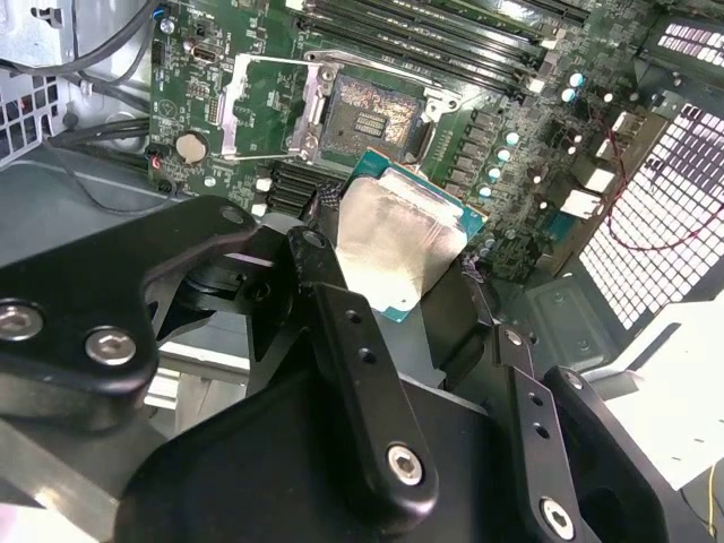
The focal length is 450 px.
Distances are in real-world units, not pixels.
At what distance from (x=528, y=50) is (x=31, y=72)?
0.27 meters

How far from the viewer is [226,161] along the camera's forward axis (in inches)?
12.47

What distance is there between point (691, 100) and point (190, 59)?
0.966 ft

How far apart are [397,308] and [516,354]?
52 mm

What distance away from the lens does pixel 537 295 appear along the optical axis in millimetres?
311

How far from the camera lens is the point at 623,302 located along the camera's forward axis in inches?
10.27

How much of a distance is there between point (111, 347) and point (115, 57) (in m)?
0.30

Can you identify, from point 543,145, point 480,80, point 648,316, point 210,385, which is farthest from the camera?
point 210,385

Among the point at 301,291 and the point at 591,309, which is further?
the point at 591,309

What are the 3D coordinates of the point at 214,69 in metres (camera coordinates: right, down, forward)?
(-0.092, -0.126, 0.282)

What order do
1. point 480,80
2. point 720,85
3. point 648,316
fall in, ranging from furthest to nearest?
point 480,80 → point 648,316 → point 720,85

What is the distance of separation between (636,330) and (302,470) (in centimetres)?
24.3

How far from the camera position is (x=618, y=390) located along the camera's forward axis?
0.24m

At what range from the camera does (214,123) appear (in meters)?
0.30

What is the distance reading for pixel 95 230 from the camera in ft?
0.91

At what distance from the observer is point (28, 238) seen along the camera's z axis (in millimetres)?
256

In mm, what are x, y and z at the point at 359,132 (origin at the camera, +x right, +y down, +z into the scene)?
(0, -91, 299)

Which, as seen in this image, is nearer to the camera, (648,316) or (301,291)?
(301,291)

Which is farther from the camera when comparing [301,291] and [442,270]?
[442,270]

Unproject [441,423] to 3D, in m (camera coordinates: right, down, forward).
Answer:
(0.015, 0.028, 0.081)

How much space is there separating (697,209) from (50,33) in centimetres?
32.0

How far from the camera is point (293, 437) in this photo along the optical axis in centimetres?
6.7

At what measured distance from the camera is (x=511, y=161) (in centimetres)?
31.1
